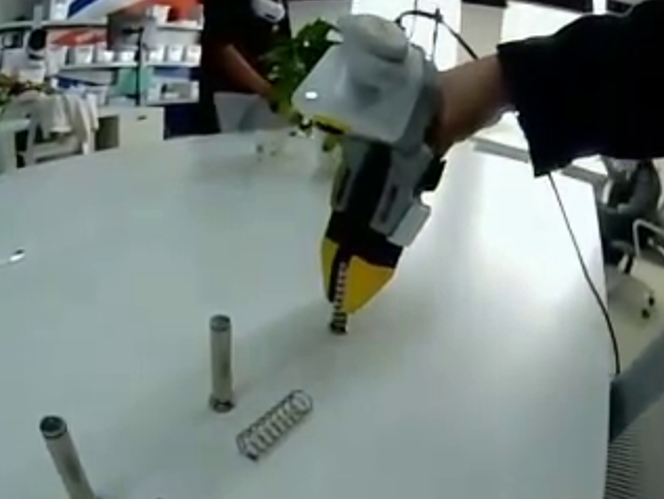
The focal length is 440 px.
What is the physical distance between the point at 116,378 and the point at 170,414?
53 millimetres

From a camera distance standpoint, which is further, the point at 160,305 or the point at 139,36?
the point at 139,36

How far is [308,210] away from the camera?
26.16 inches

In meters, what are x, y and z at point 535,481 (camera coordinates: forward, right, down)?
(0.211, 0.121, 0.128)

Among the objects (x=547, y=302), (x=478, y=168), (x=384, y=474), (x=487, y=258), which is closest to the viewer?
(x=384, y=474)

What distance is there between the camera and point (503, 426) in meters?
0.255

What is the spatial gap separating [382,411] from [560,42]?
28.1cm

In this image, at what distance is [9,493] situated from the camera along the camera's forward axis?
0.494 ft

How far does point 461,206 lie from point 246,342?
63.3 centimetres

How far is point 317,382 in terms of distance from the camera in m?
0.280

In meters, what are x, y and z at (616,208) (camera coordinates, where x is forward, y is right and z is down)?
(2.836, 2.137, -0.389)

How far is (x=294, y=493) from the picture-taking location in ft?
0.627

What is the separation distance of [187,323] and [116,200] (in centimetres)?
42.0

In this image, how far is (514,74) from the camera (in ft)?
0.891

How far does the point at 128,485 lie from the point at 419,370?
21.1 centimetres

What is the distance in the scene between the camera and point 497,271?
1.713ft

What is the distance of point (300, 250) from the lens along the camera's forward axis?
0.503 metres

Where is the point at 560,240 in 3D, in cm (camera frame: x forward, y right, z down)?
(72.7, 41.2, -3.0)

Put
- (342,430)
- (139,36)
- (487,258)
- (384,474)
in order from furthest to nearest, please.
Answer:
(139,36), (487,258), (342,430), (384,474)

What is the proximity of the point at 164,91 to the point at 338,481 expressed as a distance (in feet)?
16.141

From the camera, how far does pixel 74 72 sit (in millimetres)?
3723

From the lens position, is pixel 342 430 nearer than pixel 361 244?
Yes

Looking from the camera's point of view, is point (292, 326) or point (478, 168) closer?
point (292, 326)
